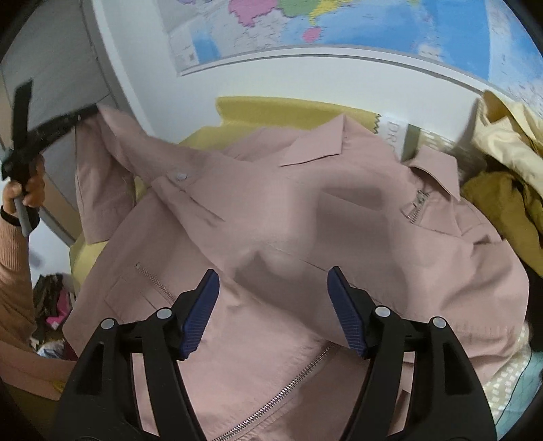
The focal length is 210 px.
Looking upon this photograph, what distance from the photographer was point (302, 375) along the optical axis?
0.410ft

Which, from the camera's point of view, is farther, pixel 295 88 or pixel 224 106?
pixel 224 106

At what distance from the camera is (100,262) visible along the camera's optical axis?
0.21m

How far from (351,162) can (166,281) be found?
0.826 feet

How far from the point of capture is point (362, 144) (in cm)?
25.1

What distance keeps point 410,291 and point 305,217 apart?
0.393ft

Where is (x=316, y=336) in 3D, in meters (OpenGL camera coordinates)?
(0.035, -0.088, -0.139)

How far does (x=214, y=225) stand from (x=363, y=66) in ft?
0.99

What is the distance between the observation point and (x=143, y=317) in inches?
6.76

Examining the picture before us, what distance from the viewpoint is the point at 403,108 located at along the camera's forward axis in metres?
0.23

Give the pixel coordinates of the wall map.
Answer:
(339, 23)

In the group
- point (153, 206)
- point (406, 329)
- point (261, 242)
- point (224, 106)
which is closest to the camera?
point (406, 329)

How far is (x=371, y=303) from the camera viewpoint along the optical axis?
0.08 meters

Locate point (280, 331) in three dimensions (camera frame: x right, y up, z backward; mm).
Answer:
(8, -85, -144)

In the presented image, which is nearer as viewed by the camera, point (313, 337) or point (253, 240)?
point (313, 337)

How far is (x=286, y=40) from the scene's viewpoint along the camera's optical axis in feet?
0.84

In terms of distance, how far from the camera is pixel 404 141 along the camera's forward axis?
253mm

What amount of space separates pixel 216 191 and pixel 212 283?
15.1cm
